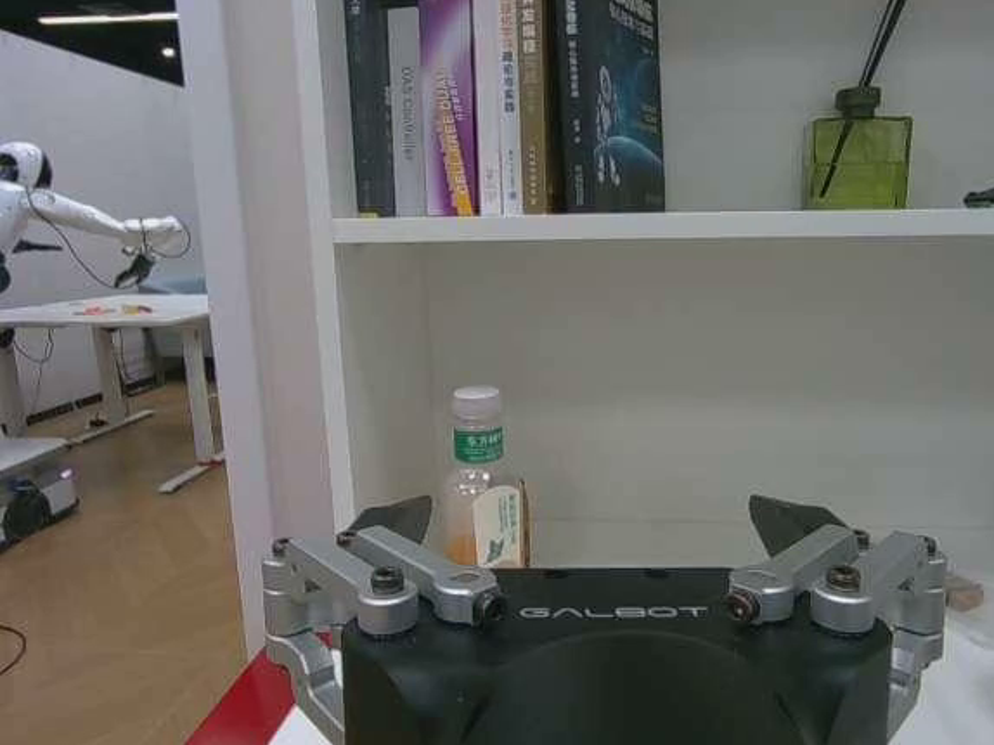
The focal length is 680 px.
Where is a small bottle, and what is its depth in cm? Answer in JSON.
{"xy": [863, 177], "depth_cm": 65.4}
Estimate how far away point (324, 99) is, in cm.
49.5
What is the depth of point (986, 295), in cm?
70.1
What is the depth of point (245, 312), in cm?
78.2
